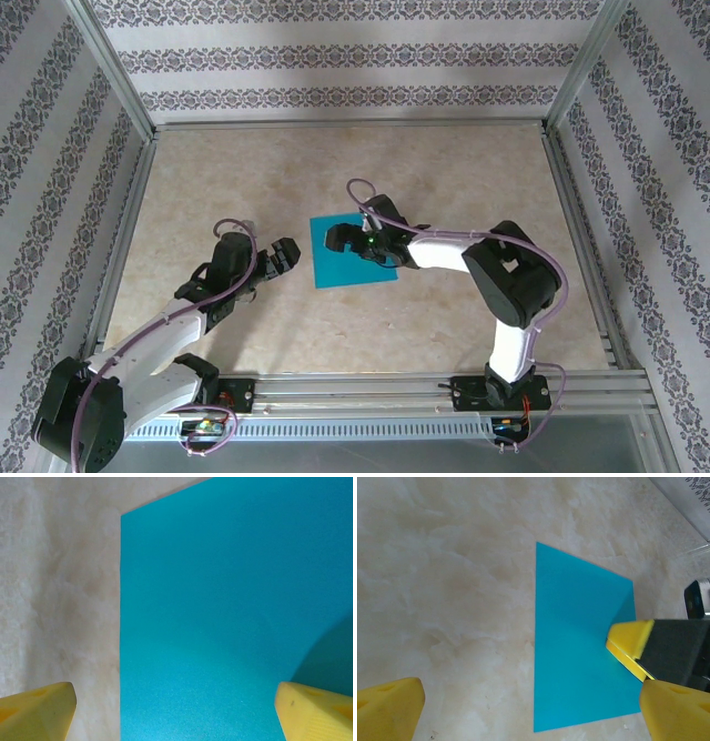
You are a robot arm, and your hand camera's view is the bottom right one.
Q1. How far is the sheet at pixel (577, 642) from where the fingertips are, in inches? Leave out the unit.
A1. 7

